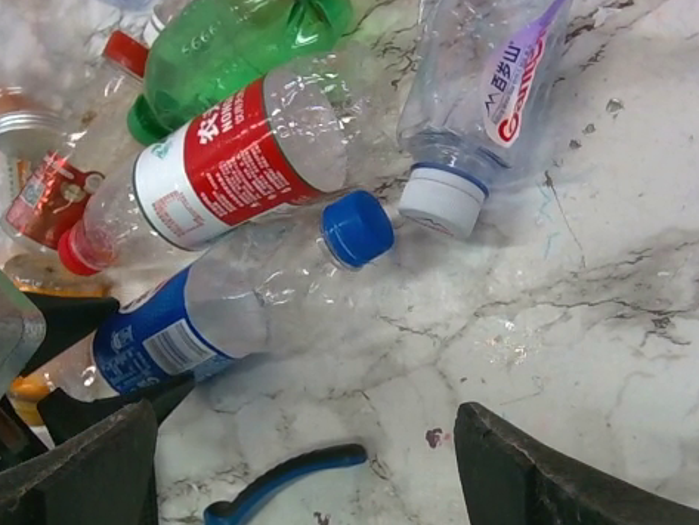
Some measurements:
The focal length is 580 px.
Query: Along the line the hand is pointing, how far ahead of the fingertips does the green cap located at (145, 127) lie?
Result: ~24.5cm
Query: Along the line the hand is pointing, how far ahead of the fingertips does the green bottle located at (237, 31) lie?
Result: ~19.9cm
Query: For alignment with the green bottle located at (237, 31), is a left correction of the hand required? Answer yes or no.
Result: Yes
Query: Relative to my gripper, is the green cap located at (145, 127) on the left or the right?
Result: Left
